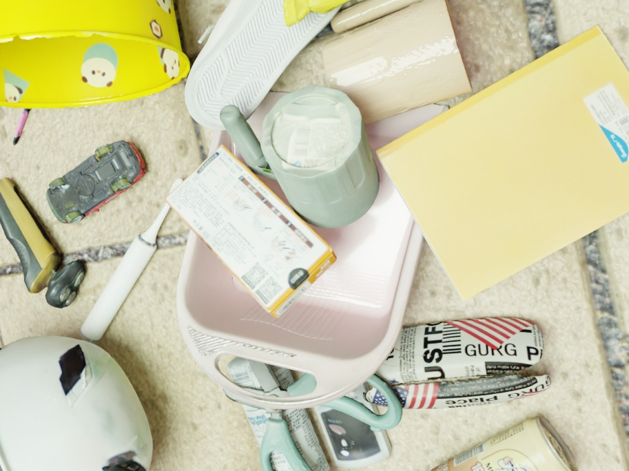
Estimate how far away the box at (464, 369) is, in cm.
57.0
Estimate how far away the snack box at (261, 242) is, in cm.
55.7
